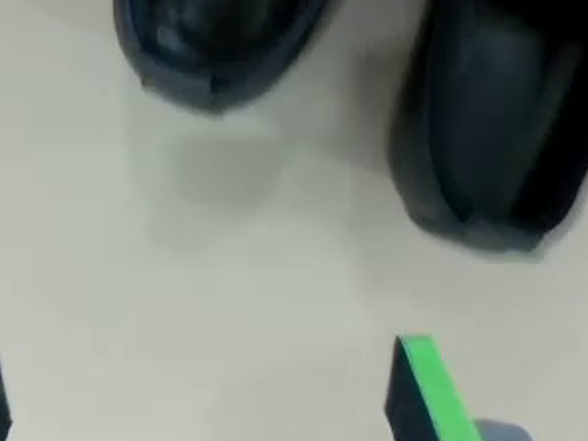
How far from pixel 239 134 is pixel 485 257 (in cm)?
12.4

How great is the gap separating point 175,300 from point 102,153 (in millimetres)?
77

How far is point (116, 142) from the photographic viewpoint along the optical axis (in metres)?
0.307

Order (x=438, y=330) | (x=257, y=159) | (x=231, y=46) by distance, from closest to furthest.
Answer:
(x=231, y=46), (x=257, y=159), (x=438, y=330)

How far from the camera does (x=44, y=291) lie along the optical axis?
13.06 inches

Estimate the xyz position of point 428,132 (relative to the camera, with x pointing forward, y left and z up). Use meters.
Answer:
(0.216, -0.041, 0.026)

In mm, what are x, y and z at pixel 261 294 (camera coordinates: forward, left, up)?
(328, 15, -34)

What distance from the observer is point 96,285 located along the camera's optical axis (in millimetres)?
330

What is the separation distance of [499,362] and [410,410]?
0.226 meters

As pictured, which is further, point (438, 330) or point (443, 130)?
point (438, 330)

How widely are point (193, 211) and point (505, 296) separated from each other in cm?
14.9

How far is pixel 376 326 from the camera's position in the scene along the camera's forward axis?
1.088ft

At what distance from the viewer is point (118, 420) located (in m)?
0.354

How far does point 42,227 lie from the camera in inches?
12.65

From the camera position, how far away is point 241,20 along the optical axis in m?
0.208

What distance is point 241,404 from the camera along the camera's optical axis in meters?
0.348

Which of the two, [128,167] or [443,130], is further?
[128,167]

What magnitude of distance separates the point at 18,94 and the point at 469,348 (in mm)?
240

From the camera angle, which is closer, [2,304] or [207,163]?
[207,163]

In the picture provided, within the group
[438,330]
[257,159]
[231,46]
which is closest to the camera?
[231,46]

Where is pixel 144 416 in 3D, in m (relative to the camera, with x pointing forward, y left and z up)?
(0.352, 0.074, -0.101)

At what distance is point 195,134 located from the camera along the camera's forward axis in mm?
305

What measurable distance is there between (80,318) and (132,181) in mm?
76
